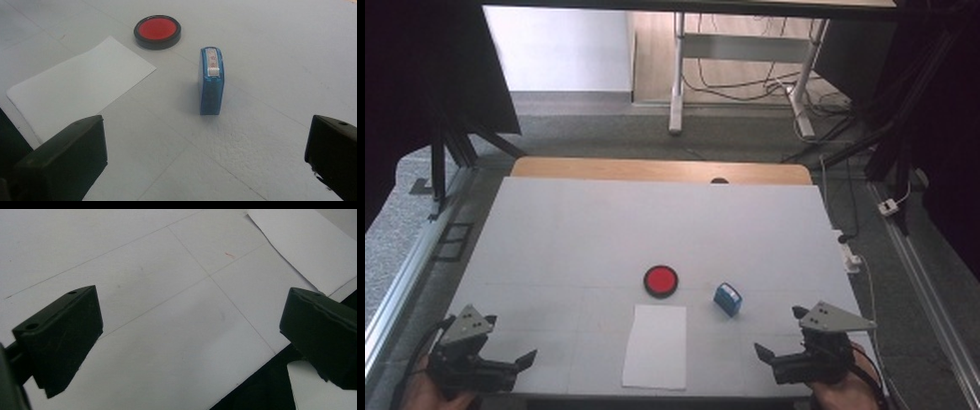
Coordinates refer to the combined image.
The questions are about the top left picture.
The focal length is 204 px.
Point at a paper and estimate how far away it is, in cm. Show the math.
Pixel: (82, 86)
Edges: (24, 116), (137, 55)
Size in the image = √((137 − 24)² + (116 − 55)²) = 128 px
Real size ≈ 15.1 cm
Depth = focal length × real size / size in the image = 204 × 15.1 / 128 = 24.1 cm
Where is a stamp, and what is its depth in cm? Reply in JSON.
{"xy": [211, 79], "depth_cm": 18.2}
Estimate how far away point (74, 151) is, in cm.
6.7
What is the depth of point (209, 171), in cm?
18.7
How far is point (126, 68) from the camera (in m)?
0.266
